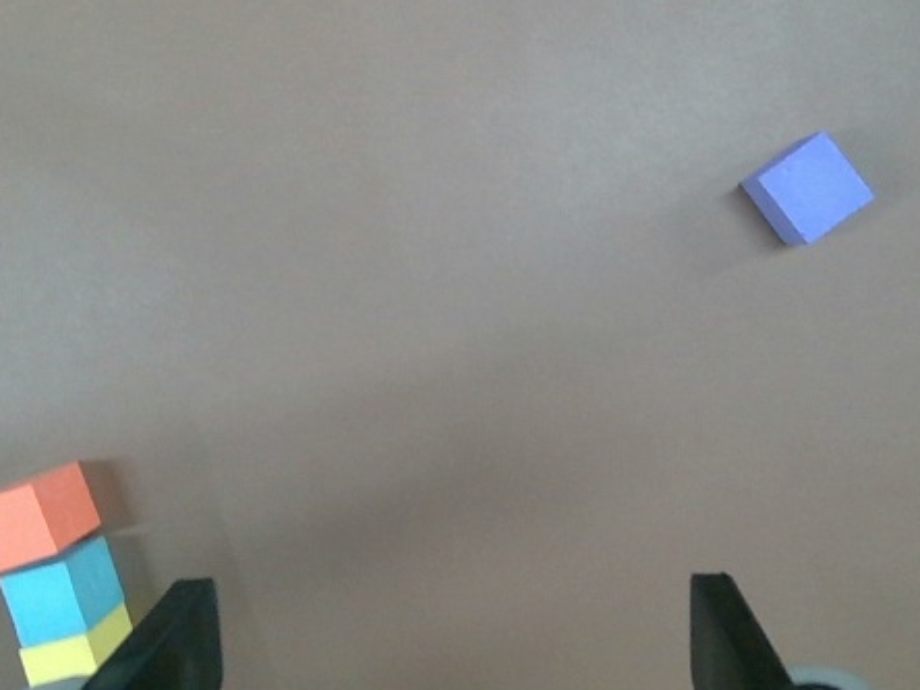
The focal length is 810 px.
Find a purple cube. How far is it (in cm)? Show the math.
Pixel: (811, 189)
Endpoints: (783, 156), (834, 229)
Size in the image = √((834 − 783)² + (229 − 156)²) = 89 px
True size ≈ 6.5 cm
Distance = focal length × true size / size in the image = 810 × 6.5 / 89 = 59.2 cm
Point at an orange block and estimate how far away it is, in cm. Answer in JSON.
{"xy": [36, 516], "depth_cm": 63.0}
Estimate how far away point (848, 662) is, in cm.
67.0
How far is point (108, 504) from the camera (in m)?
0.694
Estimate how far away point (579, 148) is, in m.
0.643
